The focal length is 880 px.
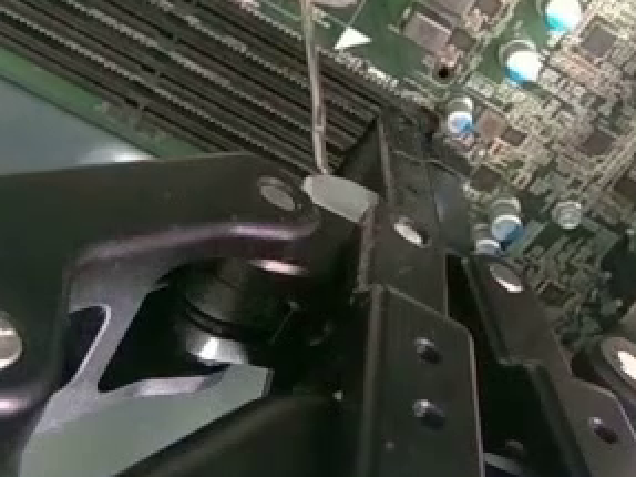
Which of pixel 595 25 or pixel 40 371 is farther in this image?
pixel 595 25

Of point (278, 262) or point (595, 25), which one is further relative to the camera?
point (595, 25)

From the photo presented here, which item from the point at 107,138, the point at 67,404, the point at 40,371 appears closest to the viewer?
the point at 40,371

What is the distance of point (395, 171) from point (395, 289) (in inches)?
1.46

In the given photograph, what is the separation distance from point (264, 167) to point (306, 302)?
0.060 feet

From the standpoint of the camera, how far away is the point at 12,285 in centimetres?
7.6

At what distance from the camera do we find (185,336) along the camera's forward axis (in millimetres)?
107

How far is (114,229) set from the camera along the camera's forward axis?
8.9 cm

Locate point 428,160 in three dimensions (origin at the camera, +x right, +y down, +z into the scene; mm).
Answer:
(19, -13, 149)

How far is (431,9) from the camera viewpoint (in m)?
0.20

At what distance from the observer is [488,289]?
0.12 metres

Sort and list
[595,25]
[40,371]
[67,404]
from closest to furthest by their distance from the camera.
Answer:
[40,371] → [67,404] → [595,25]

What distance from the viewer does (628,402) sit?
0.11 m

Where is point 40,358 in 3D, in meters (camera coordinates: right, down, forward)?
(-0.022, 0.010, 0.071)

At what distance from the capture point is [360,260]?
0.11 meters

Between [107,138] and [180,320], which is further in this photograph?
[107,138]

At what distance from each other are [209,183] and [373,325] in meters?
0.03

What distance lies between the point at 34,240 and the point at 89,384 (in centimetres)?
2.1

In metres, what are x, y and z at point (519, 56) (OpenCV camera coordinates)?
(0.046, -0.041, 0.198)

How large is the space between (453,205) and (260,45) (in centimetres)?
8.8

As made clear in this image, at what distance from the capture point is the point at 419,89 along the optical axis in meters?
0.21

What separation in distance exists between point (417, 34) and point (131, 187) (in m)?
0.12

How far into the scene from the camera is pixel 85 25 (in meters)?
0.21
